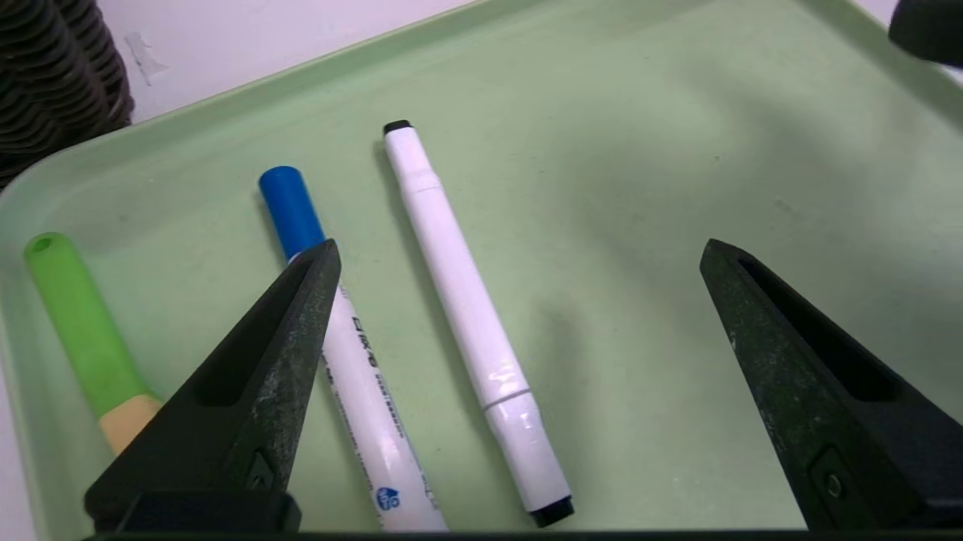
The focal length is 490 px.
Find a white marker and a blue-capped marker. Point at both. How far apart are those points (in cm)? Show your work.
White marker: at (470, 324), depth: about 16.1 cm
Blue-capped marker: at (353, 353), depth: about 15.6 cm
Difference across the image: about 3.8 cm
Depth difference = 16.1 - 15.6 = 0.5 cm
Total distance = sqrt(difference across the image^2 + depth difference^2) = sqrt(3.8^2 + 0.5^2) = 3.8 cm
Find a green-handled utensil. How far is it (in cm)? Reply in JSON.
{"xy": [78, 327], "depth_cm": 15.8}
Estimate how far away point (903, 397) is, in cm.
7.3
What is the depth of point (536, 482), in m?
0.142
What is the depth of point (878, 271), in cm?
19.0
